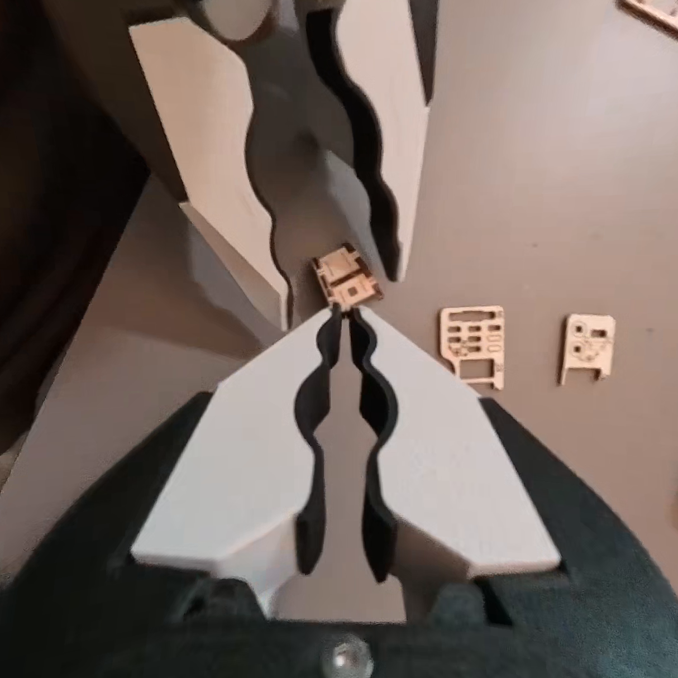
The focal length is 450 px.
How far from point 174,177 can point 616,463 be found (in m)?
0.220

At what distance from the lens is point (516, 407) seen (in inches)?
8.04

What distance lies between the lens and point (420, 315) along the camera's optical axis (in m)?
0.199

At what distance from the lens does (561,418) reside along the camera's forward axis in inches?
8.09

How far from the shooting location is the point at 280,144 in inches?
7.46

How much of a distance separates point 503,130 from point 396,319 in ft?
0.303

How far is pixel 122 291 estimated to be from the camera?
0.630 ft

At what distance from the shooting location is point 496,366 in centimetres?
19.9

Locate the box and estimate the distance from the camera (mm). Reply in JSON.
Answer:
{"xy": [349, 285], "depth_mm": 181}

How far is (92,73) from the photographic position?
0.340 ft

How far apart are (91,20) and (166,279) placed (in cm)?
10.4

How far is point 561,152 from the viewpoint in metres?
0.195

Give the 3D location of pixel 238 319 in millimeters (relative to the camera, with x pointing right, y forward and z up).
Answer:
(-43, 195, 8)

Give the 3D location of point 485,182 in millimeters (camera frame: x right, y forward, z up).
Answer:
(64, 195, 68)
